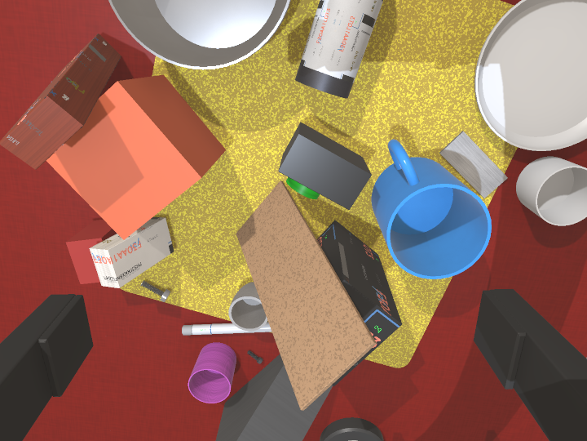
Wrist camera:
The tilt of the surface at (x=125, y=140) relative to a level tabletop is 0 degrees.
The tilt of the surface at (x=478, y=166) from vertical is 90 degrees.
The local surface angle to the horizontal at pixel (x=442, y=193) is 0 degrees.
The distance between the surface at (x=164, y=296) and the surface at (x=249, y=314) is 10 cm.
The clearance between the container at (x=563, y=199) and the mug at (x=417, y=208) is 7 cm.
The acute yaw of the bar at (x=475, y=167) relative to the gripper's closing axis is 42 degrees.
